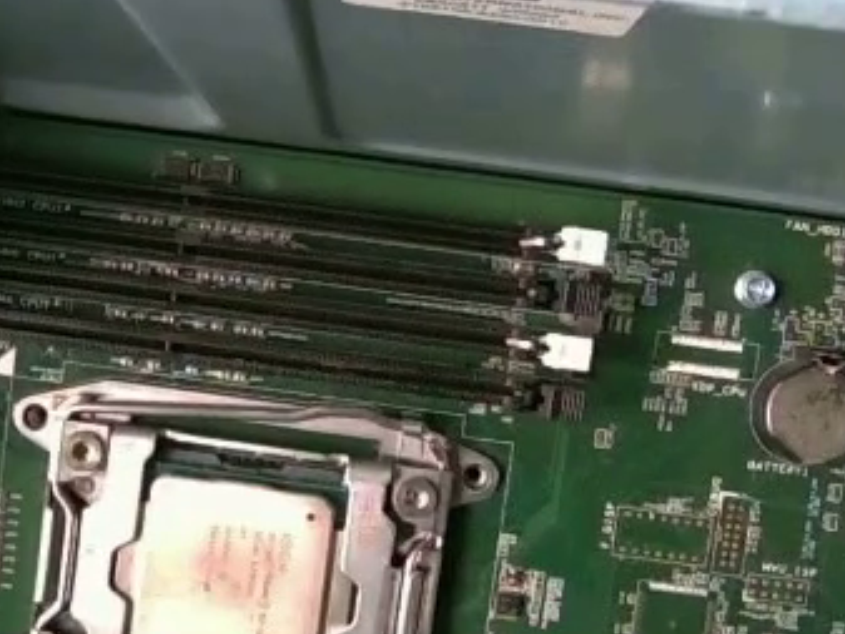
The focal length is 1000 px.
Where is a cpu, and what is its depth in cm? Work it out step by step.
Location: (231, 575)
Edges: (117, 570), (323, 596)
Apparent size = √((323 − 117)² + (596 − 570)²) = 208 px
True size ≈ 4.3 cm
Depth = focal length × true size / apparent size = 1000 × 4.3 / 208 = 20.7 cm
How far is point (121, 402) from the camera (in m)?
0.210
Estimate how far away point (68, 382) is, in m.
0.212
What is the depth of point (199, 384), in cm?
21.1
